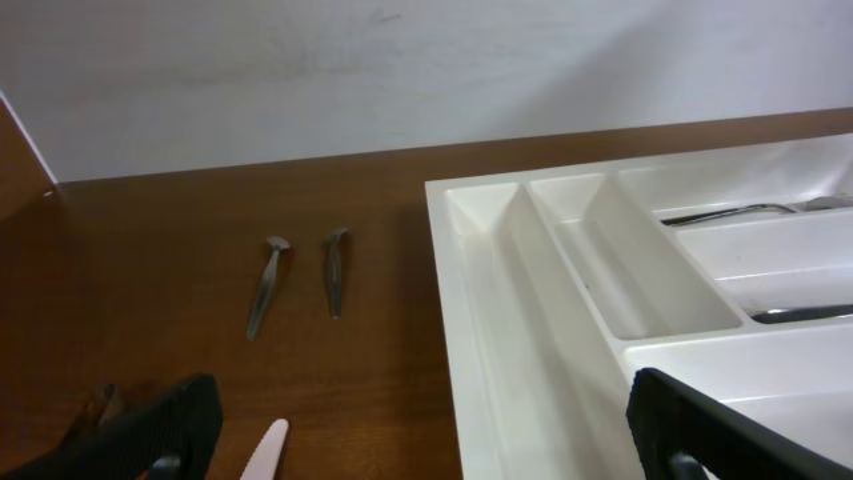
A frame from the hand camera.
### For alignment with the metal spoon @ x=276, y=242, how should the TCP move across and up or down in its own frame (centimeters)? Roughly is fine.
It's 15 cm left and 12 cm down in the gripper's frame.

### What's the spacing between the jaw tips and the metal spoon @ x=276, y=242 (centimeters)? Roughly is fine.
38 cm, roughly.

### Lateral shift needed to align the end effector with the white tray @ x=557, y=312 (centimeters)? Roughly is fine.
Roughly 10 cm right.

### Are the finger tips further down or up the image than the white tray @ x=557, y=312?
The finger tips are further down in the image.

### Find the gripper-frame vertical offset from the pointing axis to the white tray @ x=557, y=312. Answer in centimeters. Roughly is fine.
For the arm to point straight at the white tray @ x=557, y=312, its up/down shift in gripper coordinates is 12 cm down.

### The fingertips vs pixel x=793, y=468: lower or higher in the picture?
The fingertips are higher in the picture.

